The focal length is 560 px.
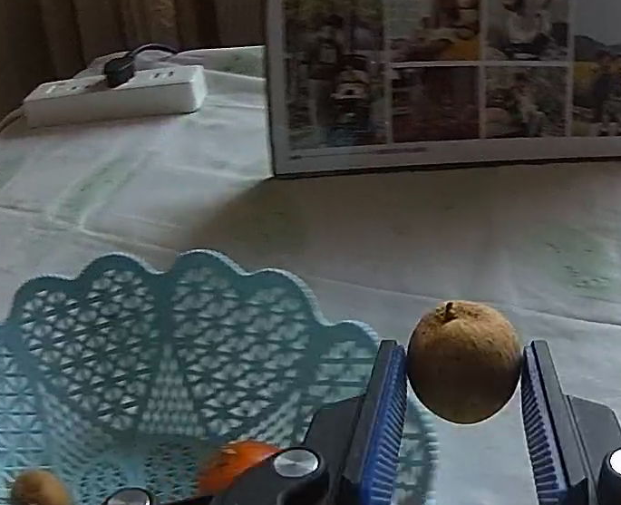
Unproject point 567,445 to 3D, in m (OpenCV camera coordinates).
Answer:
(0.039, 0.031, 0.078)

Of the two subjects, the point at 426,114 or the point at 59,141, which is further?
the point at 59,141

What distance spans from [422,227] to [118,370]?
191 mm

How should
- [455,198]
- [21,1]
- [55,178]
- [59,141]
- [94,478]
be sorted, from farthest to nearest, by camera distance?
[21,1]
[59,141]
[55,178]
[455,198]
[94,478]

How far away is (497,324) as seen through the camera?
0.387ft

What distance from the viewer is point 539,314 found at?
263 mm

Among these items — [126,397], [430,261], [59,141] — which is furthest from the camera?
[59,141]

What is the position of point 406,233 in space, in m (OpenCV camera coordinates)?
(0.056, -0.011, 0.324)

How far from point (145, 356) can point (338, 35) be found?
232 mm

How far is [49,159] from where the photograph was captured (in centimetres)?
44.2

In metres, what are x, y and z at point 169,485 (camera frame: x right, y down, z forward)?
(-0.062, 0.093, 0.210)

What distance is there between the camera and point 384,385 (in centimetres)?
10.5

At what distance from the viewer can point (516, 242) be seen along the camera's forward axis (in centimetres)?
30.7

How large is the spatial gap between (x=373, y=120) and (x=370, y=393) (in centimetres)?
29.0

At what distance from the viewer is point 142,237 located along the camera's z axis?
344 mm

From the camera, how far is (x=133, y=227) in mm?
356

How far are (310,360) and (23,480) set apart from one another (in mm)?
131

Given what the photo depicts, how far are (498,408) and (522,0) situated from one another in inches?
12.33

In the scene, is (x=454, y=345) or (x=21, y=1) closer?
(x=454, y=345)

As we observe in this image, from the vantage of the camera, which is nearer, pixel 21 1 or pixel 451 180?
pixel 451 180

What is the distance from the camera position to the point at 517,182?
14.02 inches

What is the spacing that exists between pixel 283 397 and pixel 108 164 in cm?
28.0

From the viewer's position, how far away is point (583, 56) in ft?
1.12
